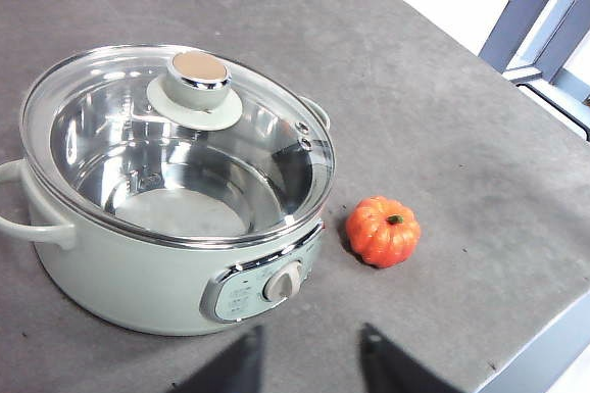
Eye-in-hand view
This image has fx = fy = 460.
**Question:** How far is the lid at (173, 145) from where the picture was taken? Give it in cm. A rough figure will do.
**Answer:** 45 centimeters

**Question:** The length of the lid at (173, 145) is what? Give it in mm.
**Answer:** 234 millimeters

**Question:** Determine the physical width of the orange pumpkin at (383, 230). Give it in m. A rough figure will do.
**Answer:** 0.08 meters

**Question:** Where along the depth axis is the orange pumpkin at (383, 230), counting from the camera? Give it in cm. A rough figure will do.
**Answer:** 51 centimeters

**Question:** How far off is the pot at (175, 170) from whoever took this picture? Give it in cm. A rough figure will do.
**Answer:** 48 centimeters

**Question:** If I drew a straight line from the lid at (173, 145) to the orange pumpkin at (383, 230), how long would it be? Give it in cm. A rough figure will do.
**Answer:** 23 centimeters

